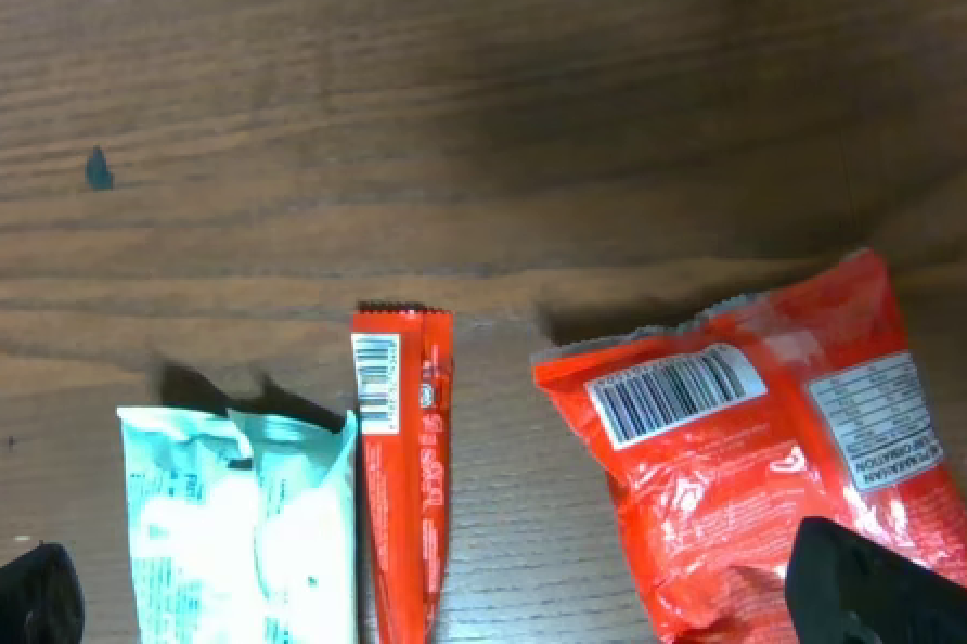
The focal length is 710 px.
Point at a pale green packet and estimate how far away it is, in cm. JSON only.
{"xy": [237, 478], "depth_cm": 21.9}
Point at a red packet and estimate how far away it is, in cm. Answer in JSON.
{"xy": [402, 339], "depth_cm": 23.0}
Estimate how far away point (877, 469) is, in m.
0.182
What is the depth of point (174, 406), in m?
0.249
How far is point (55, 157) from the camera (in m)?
0.259
